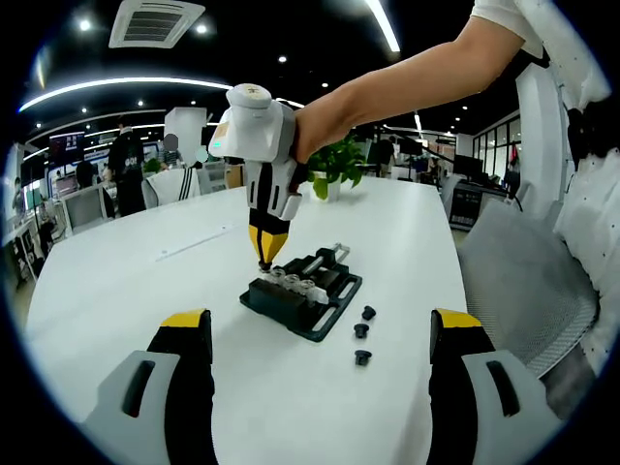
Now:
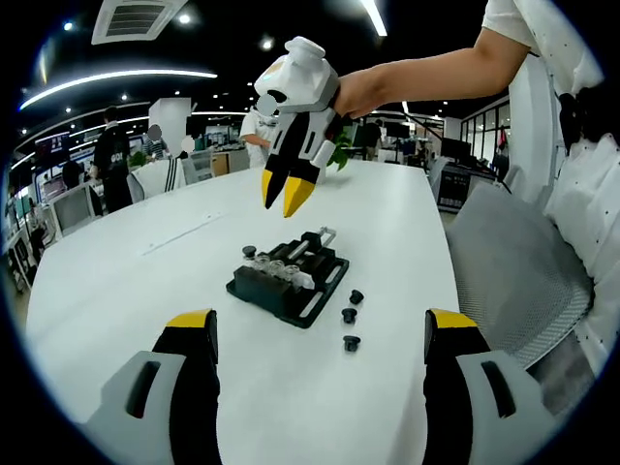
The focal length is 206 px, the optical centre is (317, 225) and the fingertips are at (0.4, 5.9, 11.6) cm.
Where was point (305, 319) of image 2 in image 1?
[318, 333]
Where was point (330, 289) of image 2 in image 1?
[343, 304]
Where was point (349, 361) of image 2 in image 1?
[359, 374]
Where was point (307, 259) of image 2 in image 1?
[321, 274]
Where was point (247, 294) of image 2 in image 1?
[261, 307]
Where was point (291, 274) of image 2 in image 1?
[306, 289]
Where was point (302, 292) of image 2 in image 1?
[316, 306]
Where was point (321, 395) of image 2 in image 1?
[328, 407]
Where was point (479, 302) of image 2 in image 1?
[489, 318]
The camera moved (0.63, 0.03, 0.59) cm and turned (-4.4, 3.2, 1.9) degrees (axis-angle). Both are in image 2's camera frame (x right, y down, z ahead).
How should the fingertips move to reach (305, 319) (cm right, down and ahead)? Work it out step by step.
In image 1: (318, 333)
Lens distortion: small
Without the rotation = (318, 333) rotated by (4.4, -3.2, -1.9) degrees = (310, 314)
Shift in x = 310 - 305 = 5 px, too small to triangulate
Depth ~ 22.5 cm
Right of the camera ~ -1.4 cm
Down from the camera ~ 11.0 cm
Offset = (right, down, depth) - fingertips = (-1.4, 11.0, 22.5) - (0.4, 5.9, 11.6) = (-1.8, 5.1, 10.9) cm
If I closed now, would that point be between the fingertips? no
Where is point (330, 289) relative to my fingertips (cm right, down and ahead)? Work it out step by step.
In image 1: (343, 304)
Lens distortion: small
Without the rotation = (343, 304) rotated by (4.4, -3.2, -1.9) degrees = (333, 285)
Shift in y = 285 - 289 = -4 px, too small to triangulate
Depth ~ 27.3 cm
Right of the camera ~ 1.9 cm
Down from the camera ~ 8.7 cm
Offset = (right, down, depth) - fingertips = (1.9, 8.7, 27.3) - (0.4, 5.9, 11.6) = (1.5, 2.8, 15.7) cm
If I closed now, would that point be between the fingertips? no
